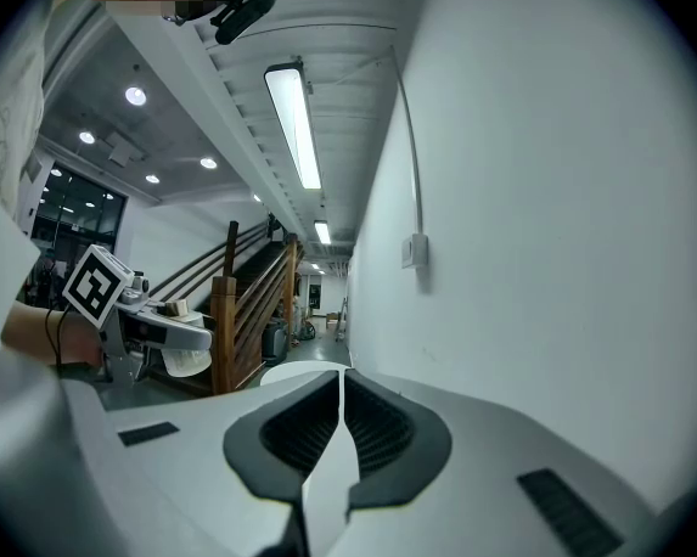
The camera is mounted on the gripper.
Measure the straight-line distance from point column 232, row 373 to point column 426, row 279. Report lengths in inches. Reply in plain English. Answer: Straight-line distance, point column 232, row 373 to point column 426, row 279: 71.6 inches.
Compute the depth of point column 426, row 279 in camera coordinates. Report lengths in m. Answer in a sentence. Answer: The z-distance from the camera to point column 426, row 279 is 0.465 meters.
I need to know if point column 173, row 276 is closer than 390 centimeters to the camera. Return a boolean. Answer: true
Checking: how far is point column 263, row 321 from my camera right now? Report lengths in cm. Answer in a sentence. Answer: From where the picture was taken, point column 263, row 321 is about 249.0 centimeters away.
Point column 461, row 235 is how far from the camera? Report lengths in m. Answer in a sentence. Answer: Point column 461, row 235 lies at roughly 0.314 meters from the camera.
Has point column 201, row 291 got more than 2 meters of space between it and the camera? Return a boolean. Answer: true
